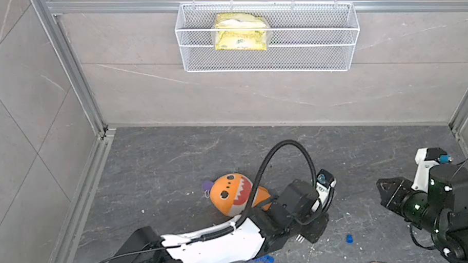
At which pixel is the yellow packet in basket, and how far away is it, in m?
(247, 35), 0.882 m
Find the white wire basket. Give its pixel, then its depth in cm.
(297, 43), 95.8 cm
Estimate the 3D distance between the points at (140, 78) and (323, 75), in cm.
54.9
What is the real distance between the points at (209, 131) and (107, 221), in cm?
41.6
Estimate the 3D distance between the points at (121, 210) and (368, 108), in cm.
82.0
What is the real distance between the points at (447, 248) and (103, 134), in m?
1.085
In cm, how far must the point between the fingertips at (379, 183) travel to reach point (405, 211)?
12.1
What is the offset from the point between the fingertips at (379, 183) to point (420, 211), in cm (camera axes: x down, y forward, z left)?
4.1, -14.3, -2.6
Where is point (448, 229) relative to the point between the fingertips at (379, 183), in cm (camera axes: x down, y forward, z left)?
6.0, -21.1, -4.2
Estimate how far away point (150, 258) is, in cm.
51.9
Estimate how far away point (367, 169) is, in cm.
112.4
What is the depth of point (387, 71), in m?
1.108
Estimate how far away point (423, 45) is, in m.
1.041
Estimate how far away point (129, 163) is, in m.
1.142
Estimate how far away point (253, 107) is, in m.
1.214
